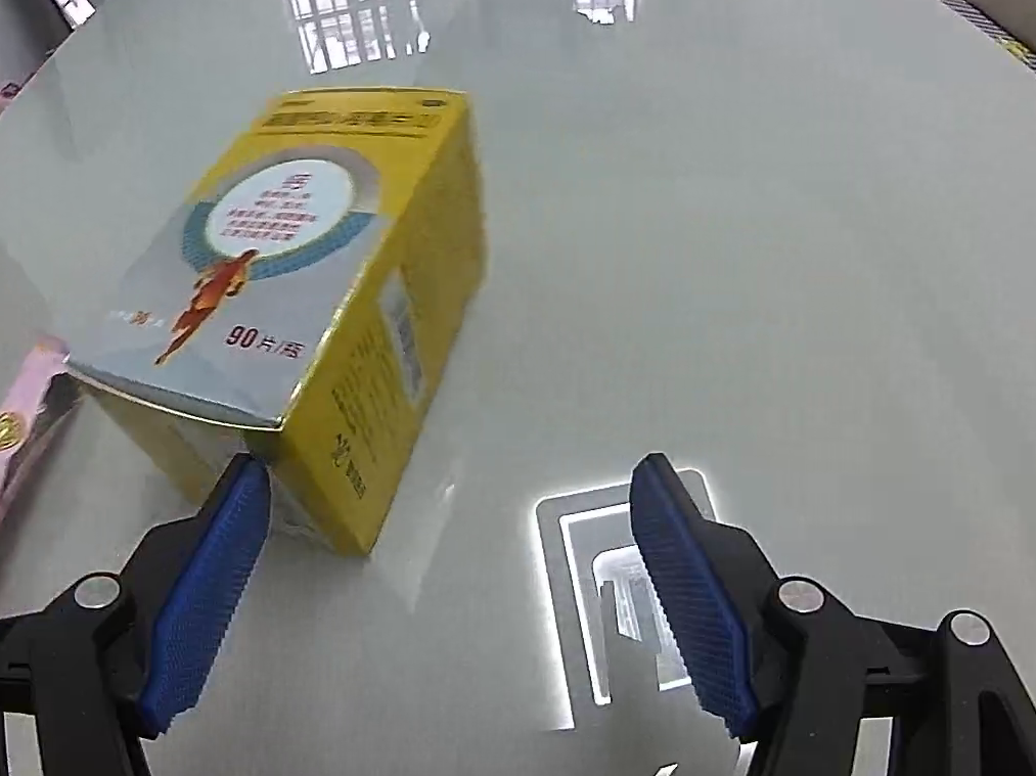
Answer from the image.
Query: I need the width of the yellow box at pixel (343, 320). Give it in mm. A rough figure will do. Just the number.
Result: 78
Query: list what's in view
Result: A yellow carton with Chinese text, part of a pink item at the left edge, two gripper fingers and a glossy pale surface, plus bits of other things at the top corners.
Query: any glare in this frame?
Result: Yes, the glossy surface shows bright reflections, including window-like ones at the top and one near the right finger.
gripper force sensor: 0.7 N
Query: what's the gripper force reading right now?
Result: 0.7 N
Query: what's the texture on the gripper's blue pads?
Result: fine ridges
